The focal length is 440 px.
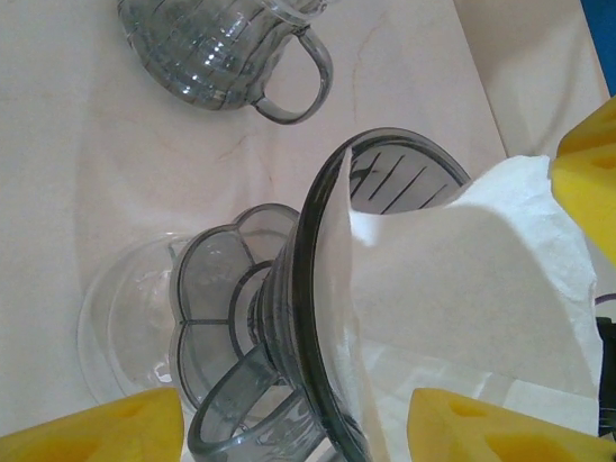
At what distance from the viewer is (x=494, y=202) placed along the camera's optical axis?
0.148 meters

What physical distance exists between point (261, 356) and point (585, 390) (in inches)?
4.07

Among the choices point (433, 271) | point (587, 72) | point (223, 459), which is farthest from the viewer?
point (587, 72)

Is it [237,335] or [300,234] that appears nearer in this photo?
[300,234]

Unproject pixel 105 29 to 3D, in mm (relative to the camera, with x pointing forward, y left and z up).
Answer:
(261, 121, 120)

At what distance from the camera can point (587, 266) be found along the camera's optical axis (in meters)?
0.146

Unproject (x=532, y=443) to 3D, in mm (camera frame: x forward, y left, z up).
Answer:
(70, -36, -34)

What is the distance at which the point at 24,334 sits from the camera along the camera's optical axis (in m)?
0.199

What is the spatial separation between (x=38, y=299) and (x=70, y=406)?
0.177 feet

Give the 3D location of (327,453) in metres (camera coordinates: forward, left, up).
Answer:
(0.308, -0.014, -0.158)

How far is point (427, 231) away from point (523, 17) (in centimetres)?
61.8

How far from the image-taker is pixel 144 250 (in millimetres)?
248

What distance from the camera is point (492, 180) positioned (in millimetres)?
147

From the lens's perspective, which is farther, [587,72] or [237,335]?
[587,72]

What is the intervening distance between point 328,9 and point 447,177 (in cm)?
33.0

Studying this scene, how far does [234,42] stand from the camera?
0.246 metres

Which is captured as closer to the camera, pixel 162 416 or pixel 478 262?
pixel 162 416

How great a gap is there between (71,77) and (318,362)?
22.9 centimetres

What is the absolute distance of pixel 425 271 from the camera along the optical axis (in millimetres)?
145

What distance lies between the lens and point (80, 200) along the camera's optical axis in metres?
0.230

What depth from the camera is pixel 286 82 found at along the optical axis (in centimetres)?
36.0

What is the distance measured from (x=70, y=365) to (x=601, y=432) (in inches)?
15.73

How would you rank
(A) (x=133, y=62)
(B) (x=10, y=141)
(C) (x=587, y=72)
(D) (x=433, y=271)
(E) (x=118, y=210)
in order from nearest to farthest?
(D) (x=433, y=271), (B) (x=10, y=141), (E) (x=118, y=210), (A) (x=133, y=62), (C) (x=587, y=72)
